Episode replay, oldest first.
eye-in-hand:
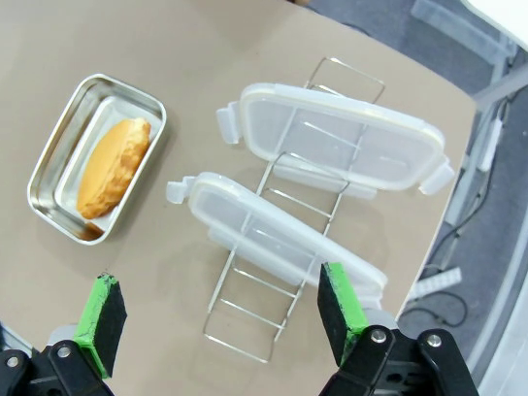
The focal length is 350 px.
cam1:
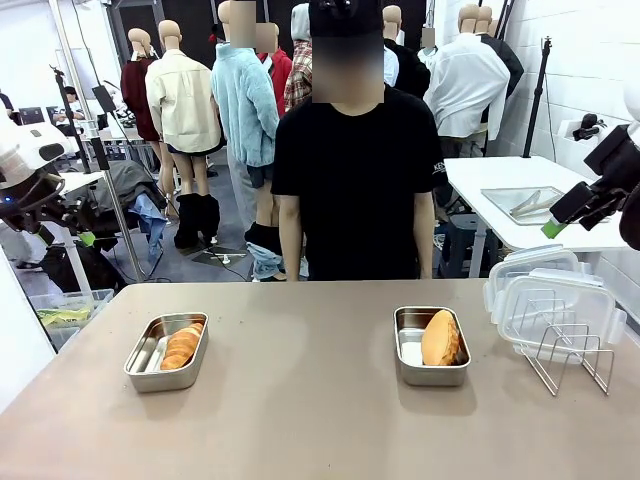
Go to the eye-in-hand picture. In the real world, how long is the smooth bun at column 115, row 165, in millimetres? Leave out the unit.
139

